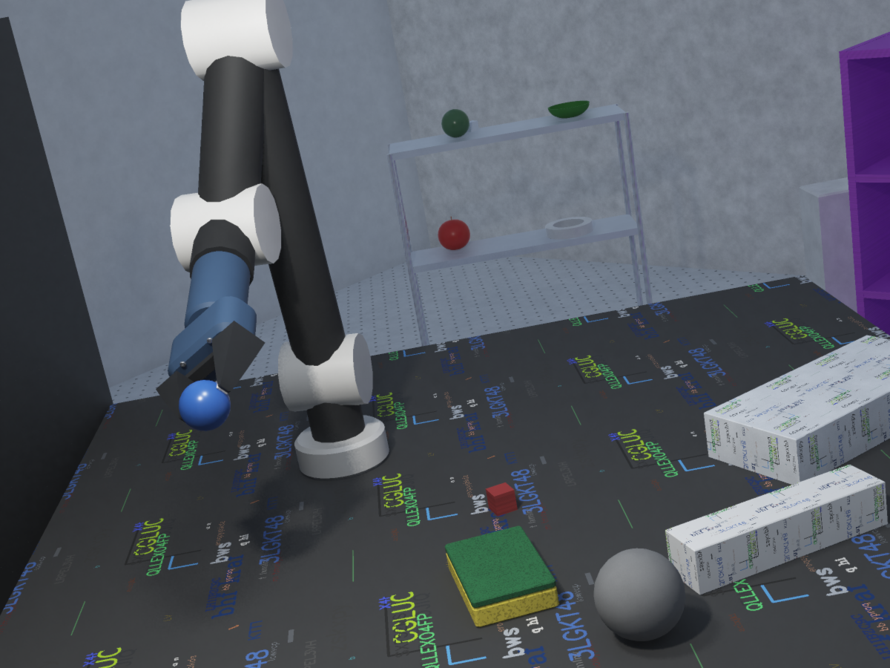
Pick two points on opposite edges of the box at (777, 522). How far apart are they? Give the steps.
Real size ≈ 5.6 cm
Endpoints: (767, 493), (790, 560)
Size in the image = √((790 − 767)² + (560 − 493)²) = 71 px
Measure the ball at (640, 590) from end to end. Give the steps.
Real size ≈ 6.5 cm
Endpoints: (640, 548), (640, 640)
Size in the image = 640 − 548 = 92 px
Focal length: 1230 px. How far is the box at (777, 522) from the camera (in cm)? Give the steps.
Depth = focal length × real size / size in the image = 1230 × 5.6 / 71 = 97.0 cm
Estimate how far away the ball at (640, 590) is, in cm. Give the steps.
Depth = focal length × real size / size in the image = 1230 × 6.5 / 92 = 86.9 cm
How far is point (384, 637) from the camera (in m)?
0.970
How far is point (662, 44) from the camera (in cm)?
427.3
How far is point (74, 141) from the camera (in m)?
4.145
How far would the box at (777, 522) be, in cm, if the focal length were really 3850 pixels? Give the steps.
Depth = focal length × real size / size in the image = 3850 × 5.6 / 71 = 303.7 cm
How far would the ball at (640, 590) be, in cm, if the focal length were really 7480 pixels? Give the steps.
Depth = focal length × real size / size in the image = 7480 × 6.5 / 92 = 528.5 cm
